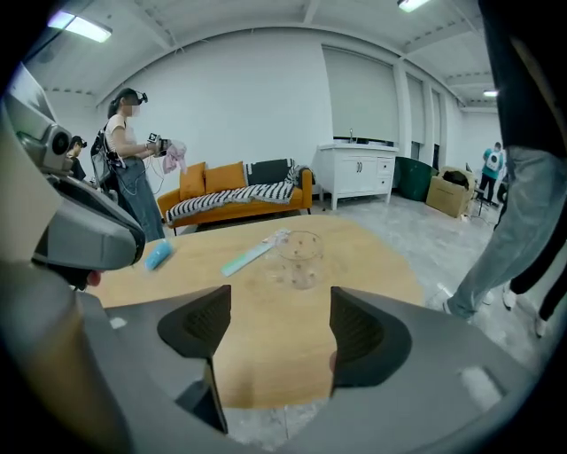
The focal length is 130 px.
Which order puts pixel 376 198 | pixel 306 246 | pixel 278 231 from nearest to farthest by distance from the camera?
pixel 306 246
pixel 278 231
pixel 376 198

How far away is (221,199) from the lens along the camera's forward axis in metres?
1.268

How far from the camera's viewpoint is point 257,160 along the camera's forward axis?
5.650 ft

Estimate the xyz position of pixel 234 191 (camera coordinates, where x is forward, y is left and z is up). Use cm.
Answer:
(141.5, 51.0, 36.2)

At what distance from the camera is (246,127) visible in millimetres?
1512

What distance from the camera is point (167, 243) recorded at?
0.385 metres

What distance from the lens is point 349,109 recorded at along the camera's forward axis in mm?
1576

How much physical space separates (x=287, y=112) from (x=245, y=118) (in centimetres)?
55.4

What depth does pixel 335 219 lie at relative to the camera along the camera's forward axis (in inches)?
18.98

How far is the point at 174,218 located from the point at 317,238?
5.243 feet

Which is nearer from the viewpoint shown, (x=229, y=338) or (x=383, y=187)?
(x=229, y=338)

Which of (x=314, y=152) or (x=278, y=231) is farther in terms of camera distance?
(x=314, y=152)

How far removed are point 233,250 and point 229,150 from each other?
5.704ft

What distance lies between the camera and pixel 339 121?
1.668 meters

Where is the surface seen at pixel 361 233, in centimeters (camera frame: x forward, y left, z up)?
(38.3, -25.6, -2.8)

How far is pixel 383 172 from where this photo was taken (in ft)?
4.801

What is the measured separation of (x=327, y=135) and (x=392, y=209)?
4.486 feet

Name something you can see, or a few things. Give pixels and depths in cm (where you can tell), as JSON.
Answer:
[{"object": "person", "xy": [132, 168]}, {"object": "orange sofa", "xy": [239, 214], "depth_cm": 133.2}]
